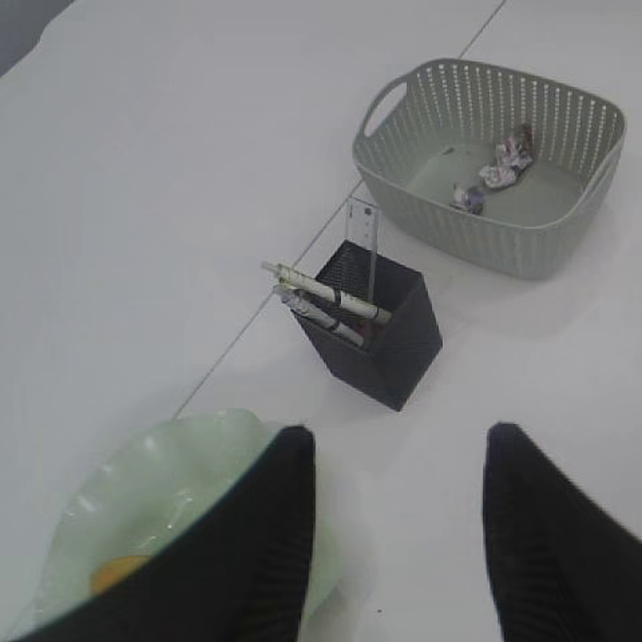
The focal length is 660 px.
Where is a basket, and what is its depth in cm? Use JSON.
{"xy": [460, 106], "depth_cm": 63.8}
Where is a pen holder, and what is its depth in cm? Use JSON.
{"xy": [387, 368], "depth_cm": 48.0}
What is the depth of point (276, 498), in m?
0.091
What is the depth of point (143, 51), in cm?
87.0
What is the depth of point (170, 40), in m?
0.870
